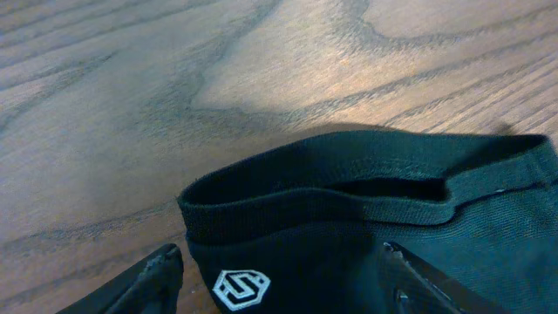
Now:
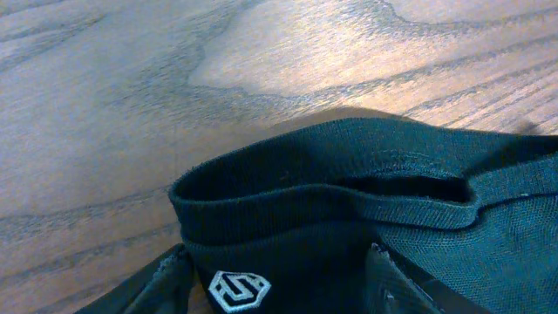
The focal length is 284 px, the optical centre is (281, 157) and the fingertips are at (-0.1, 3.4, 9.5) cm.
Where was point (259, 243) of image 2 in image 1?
[259, 245]
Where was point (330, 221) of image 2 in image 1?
[322, 222]
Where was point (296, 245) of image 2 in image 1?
[291, 245]
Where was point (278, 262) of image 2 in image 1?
[276, 258]
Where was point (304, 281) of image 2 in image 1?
[301, 276]
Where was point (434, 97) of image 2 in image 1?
[415, 105]
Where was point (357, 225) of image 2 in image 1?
[345, 224]
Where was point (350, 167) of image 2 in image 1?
[335, 173]
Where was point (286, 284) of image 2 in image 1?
[285, 280]
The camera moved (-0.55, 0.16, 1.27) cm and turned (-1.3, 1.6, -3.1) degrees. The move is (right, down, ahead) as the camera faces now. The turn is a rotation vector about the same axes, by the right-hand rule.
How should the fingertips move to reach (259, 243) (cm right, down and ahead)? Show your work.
Match in image 1: (259, 245)
Lens distortion: small
With the camera's turn undone = (259, 245) rotated by (1.3, -1.6, 3.1) degrees = (247, 237)
Shift in x = 247 - 259 = -12 px
Pixels from centre = 247 - 281 = -34 px
Depth = (focal length * move right - pixels from centre * move ahead) / shift = (284 * (-0.55) - (-34) * 1.27) / (-12) = (-156.2 - (-43.18)) / (-12) = -113.02 / (-12) = 9.4 cm
Right of the camera = (x - centre x) * depth / focal length = (259 - 281) * 9.4 / 284 = -0.7 cm
Down from the camera = (y - centre y) * depth / focal length = (243 - 157) * 9.4 / 284 = 2.8 cm
From the fingertips = (right, down, depth) - fingertips = (-0.7, 2.8, 9.4) - (-0.1, 3.4, 9.5) = (-0.6, -0.6, -0.1) cm
Between the fingers? yes
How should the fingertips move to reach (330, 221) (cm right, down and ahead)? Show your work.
Match in image 1: (322, 222)
Lens distortion: small
With the camera's turn undone = (322, 222) rotated by (1.3, -1.6, 3.1) degrees = (310, 217)
Shift in x = 310 - 330 = -20 px
Pixels from centre = 310 - 281 = 29 px
Depth = (focal length * move right - pixels from centre * move ahead) / shift = (284 * (-0.55) - 29 * 1.27) / (-20) = (-156.2 - 36.83) / (-20) = -193.03 / (-20) = 9.7 cm
Right of the camera = (x - centre x) * depth / focal length = (330 - 281) * 9.7 / 284 = 1.7 cm
Down from the camera = (y - centre y) * depth / focal length = (221 - 157) * 9.7 / 284 = 2.2 cm
From the fingertips = (right, down, depth) - fingertips = (1.7, 2.2, 9.7) - (-0.1, 3.4, 9.5) = (1.8, -1.2, 0.2) cm
Between the fingers? maybe
